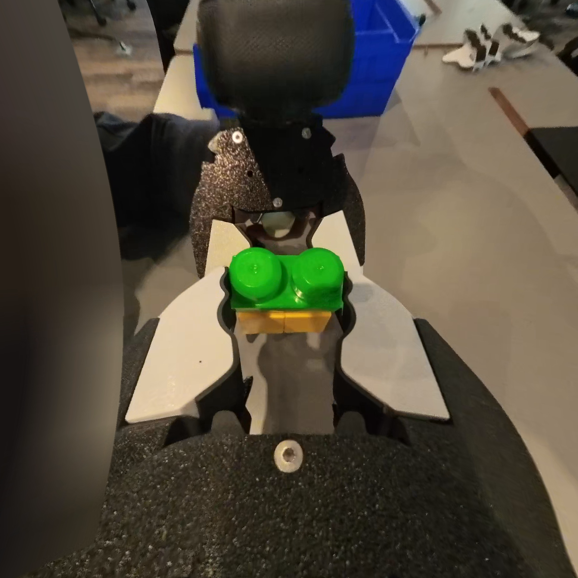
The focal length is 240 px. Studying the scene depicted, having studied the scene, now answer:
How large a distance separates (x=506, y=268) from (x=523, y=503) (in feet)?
1.002

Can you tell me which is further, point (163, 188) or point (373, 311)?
point (163, 188)

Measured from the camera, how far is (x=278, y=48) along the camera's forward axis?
63 millimetres

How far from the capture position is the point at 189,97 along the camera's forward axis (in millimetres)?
419

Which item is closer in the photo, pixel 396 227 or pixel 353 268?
pixel 353 268

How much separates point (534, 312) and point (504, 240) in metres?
0.091

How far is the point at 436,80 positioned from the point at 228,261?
0.554 m

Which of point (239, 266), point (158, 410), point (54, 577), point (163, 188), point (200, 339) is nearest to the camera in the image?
point (54, 577)

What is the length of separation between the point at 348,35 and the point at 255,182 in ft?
0.297

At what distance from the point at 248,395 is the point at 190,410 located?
0.167 metres

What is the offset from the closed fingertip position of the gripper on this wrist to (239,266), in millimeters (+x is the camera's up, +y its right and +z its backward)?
(1, -24, 24)

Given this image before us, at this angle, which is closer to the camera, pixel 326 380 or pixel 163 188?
pixel 326 380

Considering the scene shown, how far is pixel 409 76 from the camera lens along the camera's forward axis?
1.474 feet

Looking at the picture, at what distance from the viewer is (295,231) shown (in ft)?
0.611

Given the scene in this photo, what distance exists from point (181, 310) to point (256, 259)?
43 millimetres

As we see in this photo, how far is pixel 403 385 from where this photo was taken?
6.6 cm

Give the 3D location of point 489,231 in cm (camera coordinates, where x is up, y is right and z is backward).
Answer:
(6.9, 24.2, -29.2)

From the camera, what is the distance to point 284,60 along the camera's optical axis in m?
0.064

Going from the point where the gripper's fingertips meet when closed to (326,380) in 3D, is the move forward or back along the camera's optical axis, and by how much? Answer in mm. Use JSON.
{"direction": "forward", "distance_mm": 77}

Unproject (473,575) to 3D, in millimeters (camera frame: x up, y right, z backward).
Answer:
(-42, 27, -36)

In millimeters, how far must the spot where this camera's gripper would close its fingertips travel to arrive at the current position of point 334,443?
102

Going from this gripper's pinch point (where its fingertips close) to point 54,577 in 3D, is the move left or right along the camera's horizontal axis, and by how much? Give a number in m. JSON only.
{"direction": "left", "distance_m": 0.034}

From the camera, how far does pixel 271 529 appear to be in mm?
40

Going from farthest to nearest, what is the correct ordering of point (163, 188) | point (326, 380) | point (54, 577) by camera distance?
point (163, 188) > point (326, 380) > point (54, 577)

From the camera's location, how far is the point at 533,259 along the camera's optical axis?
10.80 inches

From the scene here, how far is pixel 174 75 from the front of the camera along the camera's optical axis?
451mm

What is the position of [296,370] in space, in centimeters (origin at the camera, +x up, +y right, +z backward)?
(-7.5, 0.7, -22.4)
